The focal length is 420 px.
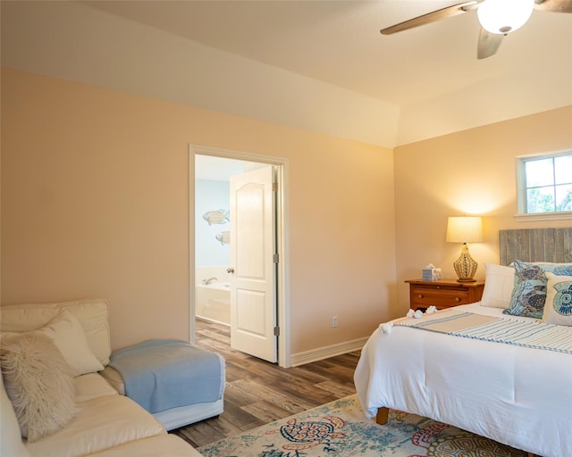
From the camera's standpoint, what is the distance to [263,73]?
369 centimetres

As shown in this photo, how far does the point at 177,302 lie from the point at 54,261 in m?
0.97

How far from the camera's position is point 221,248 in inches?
334

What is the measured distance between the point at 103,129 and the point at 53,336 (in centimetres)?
154

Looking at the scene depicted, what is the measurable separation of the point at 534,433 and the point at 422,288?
8.04ft

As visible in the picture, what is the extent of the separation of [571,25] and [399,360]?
2688 millimetres

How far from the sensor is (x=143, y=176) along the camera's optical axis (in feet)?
10.8

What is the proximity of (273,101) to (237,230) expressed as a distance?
1.62 m

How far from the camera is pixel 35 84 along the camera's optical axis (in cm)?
285

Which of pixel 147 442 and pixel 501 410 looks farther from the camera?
pixel 501 410

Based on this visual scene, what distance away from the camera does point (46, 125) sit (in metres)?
2.88

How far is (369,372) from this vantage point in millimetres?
2824

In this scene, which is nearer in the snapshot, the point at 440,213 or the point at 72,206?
the point at 72,206

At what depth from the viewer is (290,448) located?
253 centimetres

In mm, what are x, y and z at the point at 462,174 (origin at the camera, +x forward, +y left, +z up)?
(4602, -1943, 595)

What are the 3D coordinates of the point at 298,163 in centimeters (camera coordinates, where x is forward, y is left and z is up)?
(435, -13, 67)

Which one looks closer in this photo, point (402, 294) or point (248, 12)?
point (248, 12)

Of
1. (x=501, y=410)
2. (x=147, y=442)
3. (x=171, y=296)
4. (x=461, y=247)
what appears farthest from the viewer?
(x=461, y=247)

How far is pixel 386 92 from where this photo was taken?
172 inches

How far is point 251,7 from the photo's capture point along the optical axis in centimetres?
272

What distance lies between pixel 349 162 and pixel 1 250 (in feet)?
11.3

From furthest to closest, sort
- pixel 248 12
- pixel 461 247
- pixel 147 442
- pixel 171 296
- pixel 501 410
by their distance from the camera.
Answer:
pixel 461 247
pixel 171 296
pixel 248 12
pixel 501 410
pixel 147 442

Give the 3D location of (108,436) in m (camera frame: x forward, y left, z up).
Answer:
(1.81, 0.77, -0.90)
